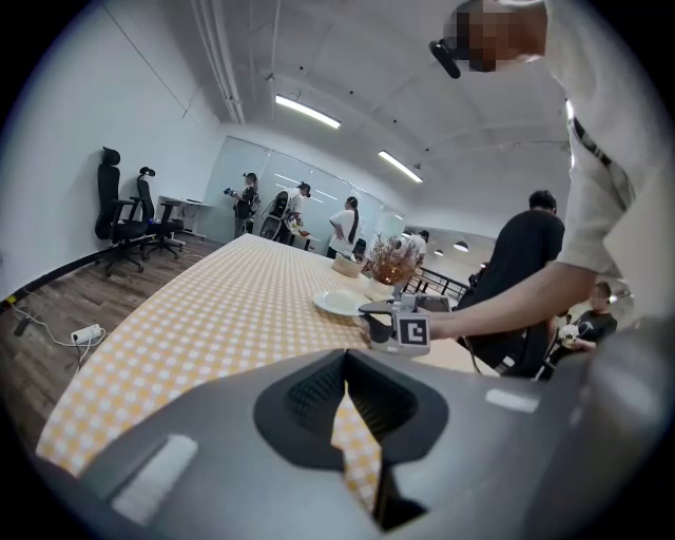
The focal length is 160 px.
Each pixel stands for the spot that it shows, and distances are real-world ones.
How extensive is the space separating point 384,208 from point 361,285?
14.045ft

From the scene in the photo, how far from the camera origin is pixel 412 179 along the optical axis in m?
4.354

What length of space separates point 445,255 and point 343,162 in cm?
407.2

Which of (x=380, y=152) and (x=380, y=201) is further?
(x=380, y=201)

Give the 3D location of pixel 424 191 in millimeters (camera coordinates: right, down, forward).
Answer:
(2624, -2461, 4361)

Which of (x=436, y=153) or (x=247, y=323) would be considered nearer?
(x=247, y=323)

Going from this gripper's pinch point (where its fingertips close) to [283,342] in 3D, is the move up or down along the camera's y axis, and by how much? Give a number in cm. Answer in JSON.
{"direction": "down", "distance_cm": 6.3}

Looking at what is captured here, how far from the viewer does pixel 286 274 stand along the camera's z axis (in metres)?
0.536

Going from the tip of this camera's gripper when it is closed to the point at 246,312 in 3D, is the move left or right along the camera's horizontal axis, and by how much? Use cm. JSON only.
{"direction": "left", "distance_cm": 18.2}

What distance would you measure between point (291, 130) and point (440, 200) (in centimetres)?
421.4

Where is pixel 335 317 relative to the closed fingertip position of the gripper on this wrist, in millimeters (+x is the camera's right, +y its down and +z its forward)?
(-19, 65, 270)

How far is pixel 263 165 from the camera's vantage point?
9.549ft

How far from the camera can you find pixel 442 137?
2.365 metres

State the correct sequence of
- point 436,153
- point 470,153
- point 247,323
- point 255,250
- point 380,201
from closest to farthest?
point 247,323 → point 255,250 → point 470,153 → point 436,153 → point 380,201

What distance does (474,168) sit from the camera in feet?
8.787

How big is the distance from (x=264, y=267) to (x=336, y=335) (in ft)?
1.177

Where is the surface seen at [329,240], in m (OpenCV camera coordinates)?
(-0.282, -0.745, 4.048)

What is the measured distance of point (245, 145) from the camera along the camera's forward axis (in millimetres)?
2608

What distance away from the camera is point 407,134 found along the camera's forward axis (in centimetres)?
273.1

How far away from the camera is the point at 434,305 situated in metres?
0.299

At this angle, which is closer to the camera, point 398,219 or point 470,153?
point 470,153

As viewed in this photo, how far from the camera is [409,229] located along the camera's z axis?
4933 mm

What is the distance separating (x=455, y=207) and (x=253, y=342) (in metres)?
4.778

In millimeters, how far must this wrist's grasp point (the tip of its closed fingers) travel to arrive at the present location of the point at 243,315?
231

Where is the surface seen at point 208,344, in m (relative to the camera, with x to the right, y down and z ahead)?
(-0.175, 0.099, 0.164)

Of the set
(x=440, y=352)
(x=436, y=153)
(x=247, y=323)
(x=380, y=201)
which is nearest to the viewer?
(x=247, y=323)

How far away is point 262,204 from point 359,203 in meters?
2.414
